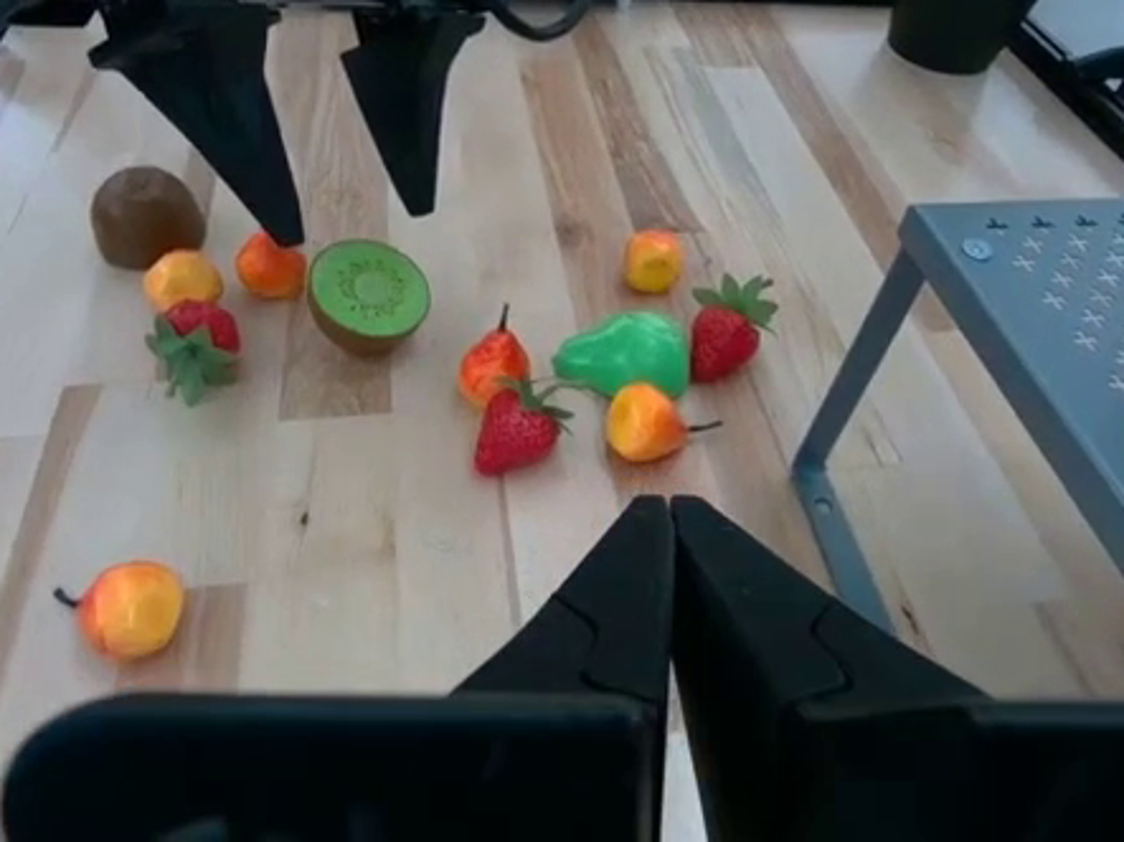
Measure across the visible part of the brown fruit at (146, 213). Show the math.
Real size ~ 4.6 cm
Edge pixels: (95, 235), (191, 195)
Apparent size = sqrt((191 - 95)**2 + (235 - 195)**2) = 104 px
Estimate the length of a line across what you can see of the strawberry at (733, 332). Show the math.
Real size ~ 4.2 cm
Edge pixels: (731, 371), (736, 282)
Apparent size = sqrt((736 - 731)**2 + (371 - 282)**2) = 89 px
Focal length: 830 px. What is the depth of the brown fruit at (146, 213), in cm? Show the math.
Depth = focal length * real size / apparent size = 830 * 4.6 / 104 = 36.7 cm
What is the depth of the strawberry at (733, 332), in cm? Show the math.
Depth = focal length * real size / apparent size = 830 * 4.2 / 89 = 39.2 cm
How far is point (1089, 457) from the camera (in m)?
0.19
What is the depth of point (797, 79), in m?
0.59
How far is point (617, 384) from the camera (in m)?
0.36
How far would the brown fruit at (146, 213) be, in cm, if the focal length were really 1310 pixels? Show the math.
Depth = focal length * real size / apparent size = 1310 * 4.6 / 104 = 57.9 cm
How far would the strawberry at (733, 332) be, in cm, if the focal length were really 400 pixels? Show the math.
Depth = focal length * real size / apparent size = 400 * 4.2 / 89 = 18.9 cm
